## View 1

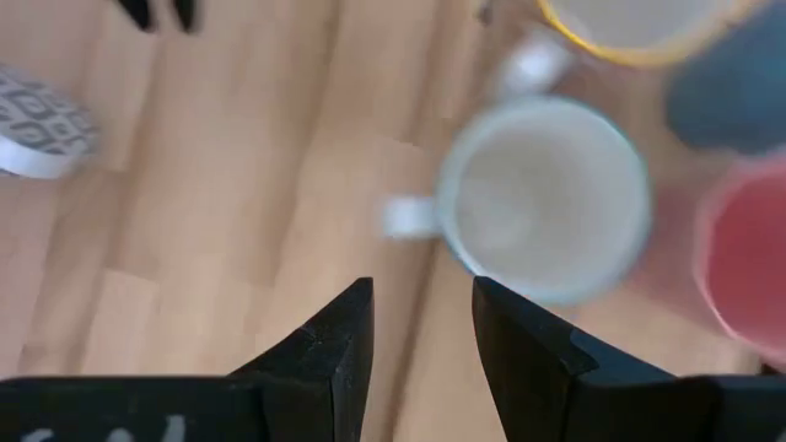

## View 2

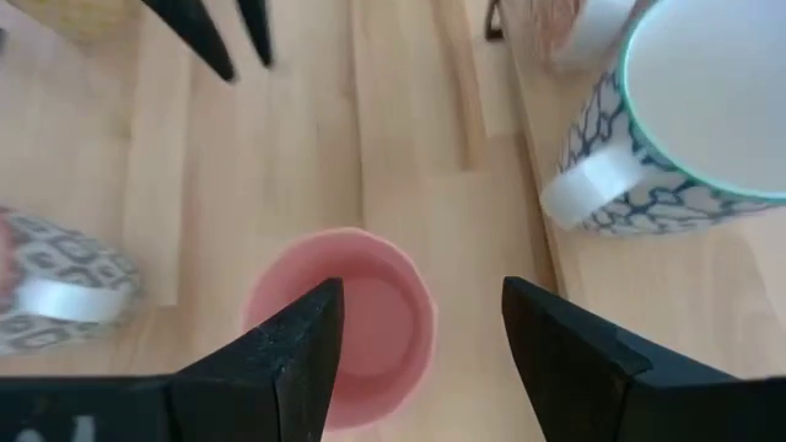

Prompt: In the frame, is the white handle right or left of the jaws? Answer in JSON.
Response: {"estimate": "right"}

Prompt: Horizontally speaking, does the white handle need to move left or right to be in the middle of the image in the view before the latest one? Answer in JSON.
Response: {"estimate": "left"}

